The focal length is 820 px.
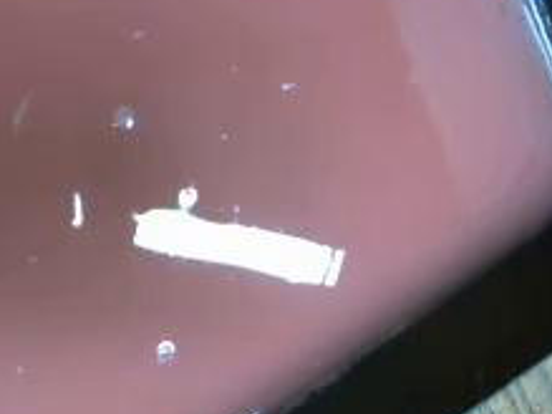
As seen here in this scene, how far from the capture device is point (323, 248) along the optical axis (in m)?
0.21

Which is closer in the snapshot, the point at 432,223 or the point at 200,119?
the point at 200,119

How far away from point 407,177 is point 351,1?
0.148 ft

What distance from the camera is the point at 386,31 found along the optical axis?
204mm

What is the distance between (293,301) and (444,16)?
0.253 feet

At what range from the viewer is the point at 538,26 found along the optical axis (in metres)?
0.22

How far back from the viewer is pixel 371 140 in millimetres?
208

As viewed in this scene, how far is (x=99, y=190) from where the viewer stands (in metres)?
0.19

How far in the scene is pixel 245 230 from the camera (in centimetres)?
20.2

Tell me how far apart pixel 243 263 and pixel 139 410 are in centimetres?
4.5

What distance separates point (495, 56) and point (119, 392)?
12.4cm

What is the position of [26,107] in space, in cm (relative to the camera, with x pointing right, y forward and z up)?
(-5.5, 17.8, 2.2)

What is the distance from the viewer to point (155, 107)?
0.19 m

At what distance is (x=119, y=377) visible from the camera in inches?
7.79

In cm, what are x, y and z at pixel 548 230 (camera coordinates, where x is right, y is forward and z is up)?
(7.0, 22.7, -0.7)

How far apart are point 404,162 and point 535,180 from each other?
0.04 metres

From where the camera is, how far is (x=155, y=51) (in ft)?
0.61

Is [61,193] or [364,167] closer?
[61,193]

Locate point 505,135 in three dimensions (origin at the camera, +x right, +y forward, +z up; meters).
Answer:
(0.057, 0.220, 0.017)

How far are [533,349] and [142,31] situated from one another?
11.5cm
